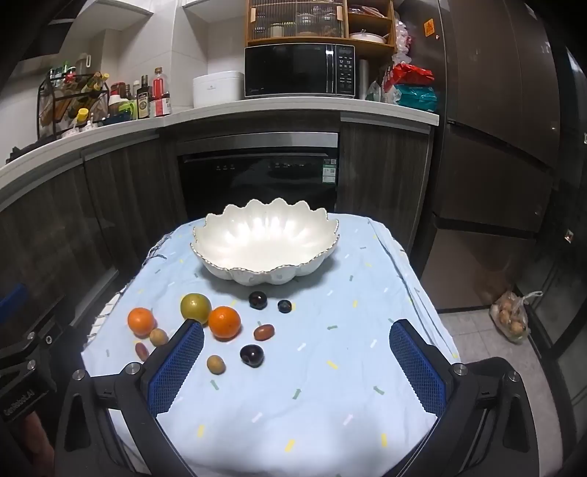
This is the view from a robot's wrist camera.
Is the distance from the camera to point 306,348 greater than the distance to point 340,136? Answer: no
hey which is further back, point 312,327 or point 350,417
Reply in plain English. Answer: Point 312,327 is farther.
How far is point 338,204 from where the picture was taken in millimeters? Reply in plain English. Answer: Looks like 763 millimeters.
